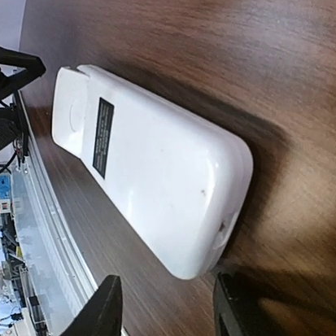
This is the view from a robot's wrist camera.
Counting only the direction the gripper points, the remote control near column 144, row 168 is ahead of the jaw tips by 0.9 in.
